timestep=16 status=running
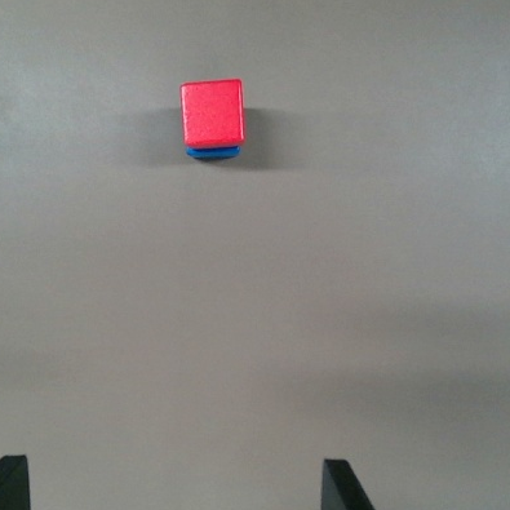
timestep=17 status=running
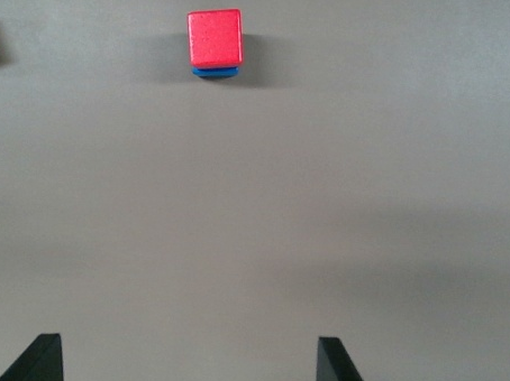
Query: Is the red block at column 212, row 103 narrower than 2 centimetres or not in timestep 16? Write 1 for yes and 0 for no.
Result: 0
